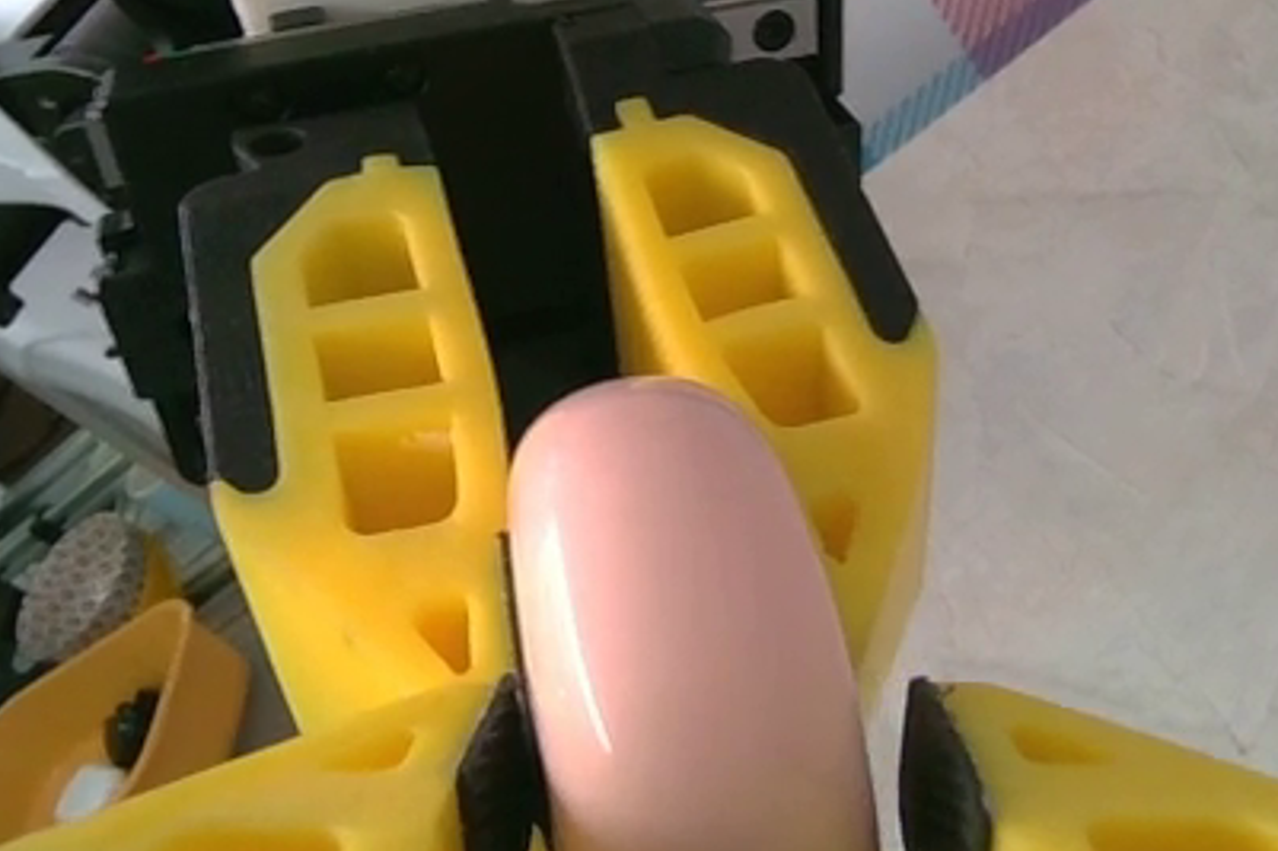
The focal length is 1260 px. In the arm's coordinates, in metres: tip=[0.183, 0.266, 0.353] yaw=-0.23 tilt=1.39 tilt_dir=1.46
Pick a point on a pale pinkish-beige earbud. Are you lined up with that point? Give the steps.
Pale pinkish-beige earbud: at (693, 696)
Where the gripper would land if lowered straight down: (709, 750)
Gap right in the picture ≈ 0.008 m
Gap up in the picture ≈ -0.006 m, ignoring height (the point only appears above the landing spot because of the viewpoint)
Picture right, in the arm's axes = (cos(yaw), sin(yaw)) = (cos(-0.23), sin(-0.23)) = (0.974, -0.228)
Picture up, in the arm's axes = (-sin(yaw), cos(yaw)) = (0.228, 0.974)
Move = gap right * picture right + gap up * picture up = 0.008 * (0.974, -0.228) + (-0.006) * (0.228, 0.974) = (0.006, -0.008) m
New position = tip + move = (0.183, 0.266) + (0.006, -0.008) = (0.189, 0.258) m
Length of the move = sqrt(0.006^2 + (-0.008)^2) = 0.010 m
Lined up (within 0.02 m)? 0.010 < 0.02, so yes
